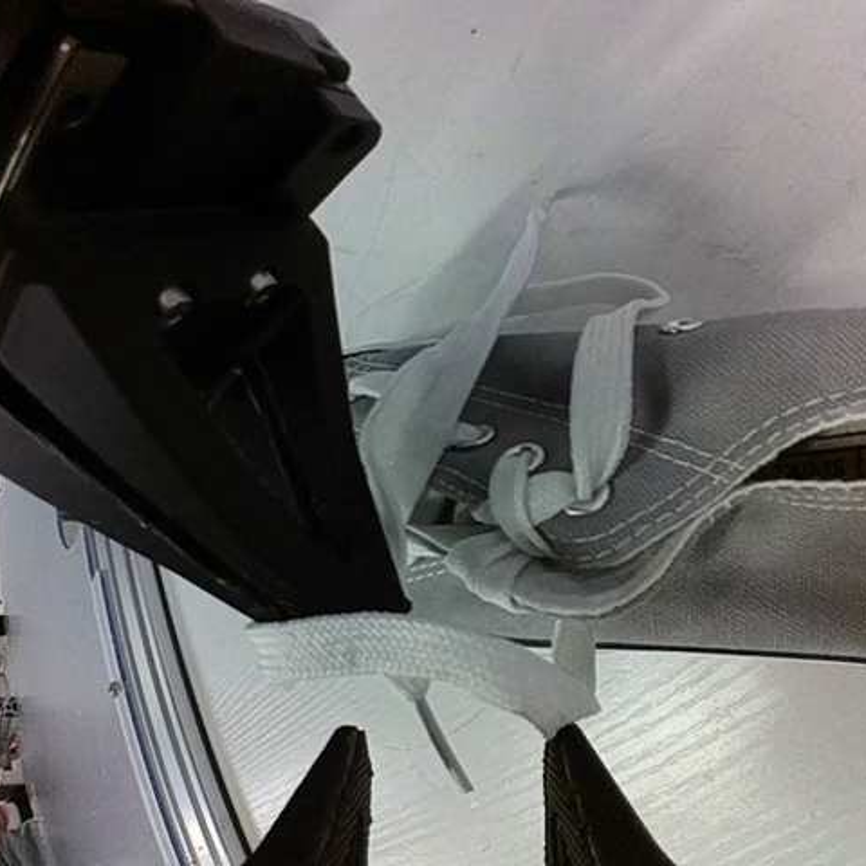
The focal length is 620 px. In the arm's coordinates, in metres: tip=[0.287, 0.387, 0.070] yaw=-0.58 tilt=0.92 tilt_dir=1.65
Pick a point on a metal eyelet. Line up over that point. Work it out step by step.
Metal eyelet: at (576, 509)
Going straight down, the gripper lands at: (642, 676)
Error right in the picture ≈ 0.012 m (as if seen from straight overhead; perspective puts the point's pixel left of the landing spot)
Error up in the picture ≈ 0.040 m
Picture right, in the arm's axes = (cos(yaw), sin(yaw)) = (cos(-0.58), sin(-0.58)) = (0.836, -0.548)
Picture up, in the arm's axes = (-sin(yaw), cos(yaw)) = (0.548, 0.836)
Move = error right · picture right + error up · picture up = 0.012 · (0.836, -0.548) + 0.040 · (0.548, 0.836) = (0.032, 0.027) m
Goal = tip + move = (0.287, 0.387) + (0.032, 0.027) = (0.319, 0.414) m
Distance to move = √(0.032² + 0.027²) = 0.042 m
Already lined up (within 0.02 m)? 0.042 ≥ 0.02, so no
